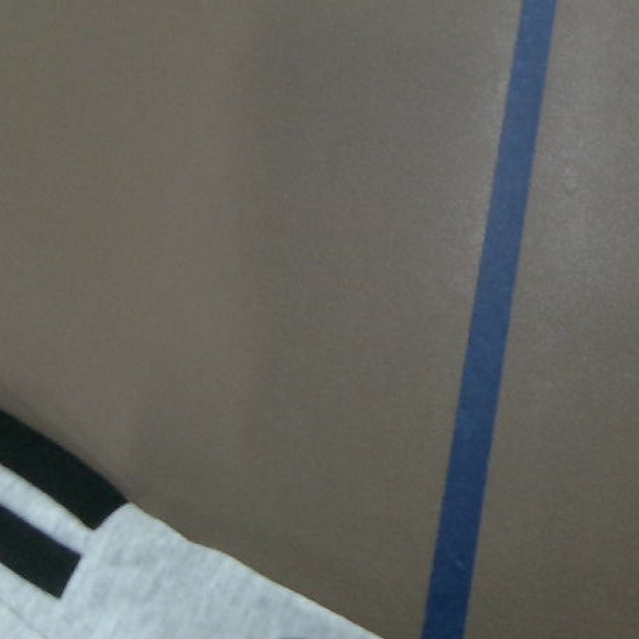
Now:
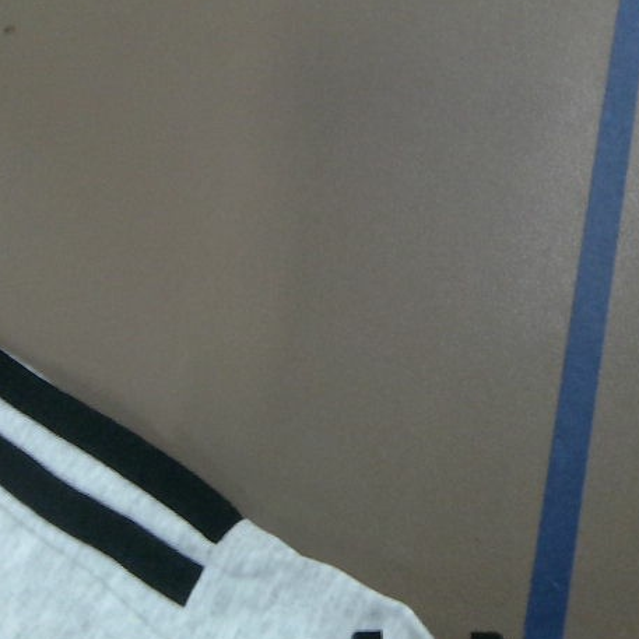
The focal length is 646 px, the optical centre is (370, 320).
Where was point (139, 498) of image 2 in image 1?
[13, 484]
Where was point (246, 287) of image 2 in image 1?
[133, 255]
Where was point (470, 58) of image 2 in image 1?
[374, 6]
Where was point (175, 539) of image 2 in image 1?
[51, 526]
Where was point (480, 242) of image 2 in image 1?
[383, 201]
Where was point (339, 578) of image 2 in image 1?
[226, 563]
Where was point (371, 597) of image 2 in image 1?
[260, 584]
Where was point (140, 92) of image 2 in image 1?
[21, 49]
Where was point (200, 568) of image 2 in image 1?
[77, 557]
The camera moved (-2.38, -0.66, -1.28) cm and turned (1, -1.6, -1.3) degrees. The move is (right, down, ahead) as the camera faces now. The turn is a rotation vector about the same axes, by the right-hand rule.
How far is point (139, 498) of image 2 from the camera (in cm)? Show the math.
Match in image 1: (13, 484)
Lens distortion: small
Without the rotation = (13, 484) rotated by (-1, 1.6, 1.3) degrees = (31, 486)
Parallax in x = 31 − 139 = -108 px
Pixels from centre = 31 − 370 = -339 px
Depth = (focal length × move right − pixels from centre × move ahead) / parallax = (646 × (-2.38) − (-339) × (-1.28)) / (-108) = (-1537.48 − 433.92) / (-108) = -1971.4 / (-108) = 18.3 cm
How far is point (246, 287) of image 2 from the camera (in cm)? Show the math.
Match in image 1: (133, 255)
Lens distortion: small
Without the rotation = (133, 255) rotated by (-1, 1.6, 1.3) degrees = (155, 262)
Parallax in x = 155 − 246 = -91 px
Pixels from centre = 155 − 370 = -215 px
Depth = (focal length × move right − pixels from centre × move ahead) / parallax = (646 × (-2.38) − (-215) × (-1.28)) / (-91) = (-1537.48 − 275.2) / (-91) = -1812.68 / (-91) = 19.9 cm
